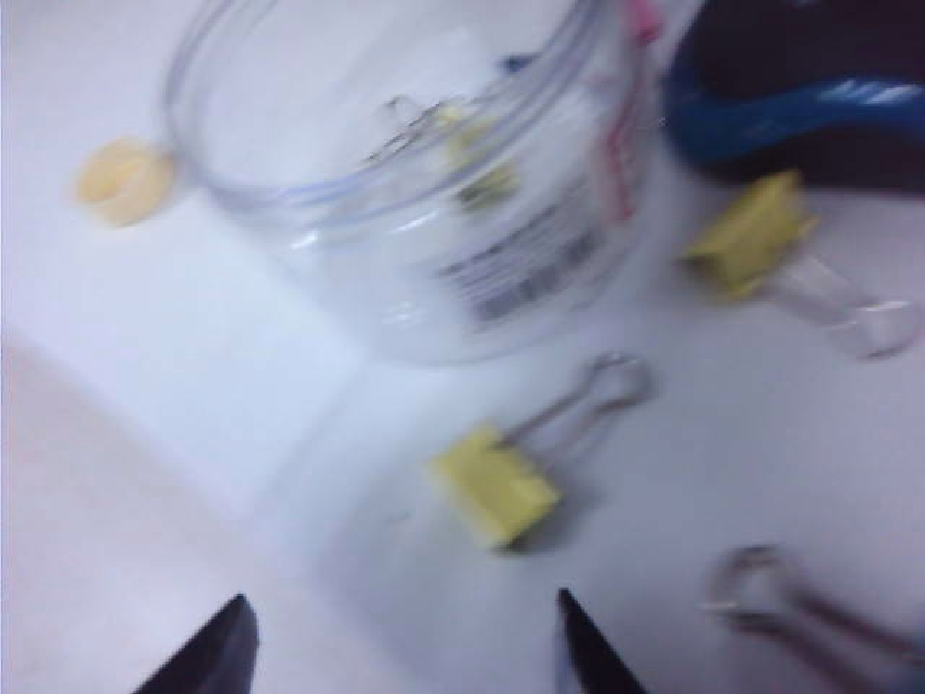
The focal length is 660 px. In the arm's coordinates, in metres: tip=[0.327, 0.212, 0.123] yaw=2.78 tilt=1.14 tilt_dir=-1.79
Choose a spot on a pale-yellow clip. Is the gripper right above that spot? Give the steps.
Pale-yellow clip: at (477, 161)
Where the gripper would land: (502, 651)
Gap right in the image ≈ 0.014 m (measured parallel to the ground, though from here the point appears left of the landing spot)
Gap up in the image ≈ 0.073 m
Image right, in the arm's axes = (cos(yaw), sin(yaw)) = (cos(2.78), sin(2.78)) = (-0.935, 0.354)
Image up, in the arm's axes = (-sin(yaw), cos(yaw)) = (-0.354, -0.935)
Move = gap right × image right + gap up × image up = 0.014 × (-0.935, 0.354) + 0.073 × (-0.354, -0.935) = (-0.039, -0.063) m
Goal = tip + move = (0.327, 0.212) + (-0.039, -0.063) = (0.288, 0.149) m
Distance to move = √((-0.039)² + (-0.063)²) = 0.074 m
Lined up (within 0.02 m)? 0.074 ≥ 0.02, so no
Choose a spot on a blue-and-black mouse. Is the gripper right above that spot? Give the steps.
Blue-and-black mouse: at (810, 103)
Where the gripper would land: (502, 651)
Gap right in the image ≈ 0.077 m
Gap up in the image ≈ 0.094 m
Image right, in the arm's axes = (cos(yaw), sin(yaw)) = (cos(2.78), sin(2.78)) = (-0.935, 0.354)
Image up, in the arm's axes = (-sin(yaw), cos(yaw)) = (-0.354, -0.935)
Move = gap right × image right + gap up × image up = 0.077 × (-0.935, 0.354) + 0.094 × (-0.354, -0.935) = (-0.105, -0.061) m
Goal = tip + move = (0.327, 0.212) + (-0.105, -0.061) = (0.222, 0.151) m
Distance to move = √((-0.105)² + (-0.061)²) = 0.121 m
Lined up (within 0.02 m)? 0.121 ≥ 0.02, so no
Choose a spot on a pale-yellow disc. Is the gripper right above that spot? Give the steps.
Pale-yellow disc: at (122, 182)
Where the gripper would land: (502, 651)
Gap right in the image ≈ -0.143 m
Gap up in the image ≈ 0.162 m
Image right, in the arm's axes = (cos(yaw), sin(yaw)) = (cos(2.78), sin(2.78)) = (-0.935, 0.354)
Image up, in the arm's axes = (-sin(yaw), cos(yaw)) = (-0.354, -0.935)
Move = gap right × image right + gap up × image up = -0.143 × (-0.935, 0.354) + 0.162 × (-0.354, -0.935) = (0.076, -0.202) m
Goal = tip + move = (0.327, 0.212) + (0.076, -0.202) = (0.403, 0.010) m
Distance to move = √(0.076² + (-0.202)²) = 0.216 m
Lined up (within 0.02 m)? 0.216 ≥ 0.02, so no
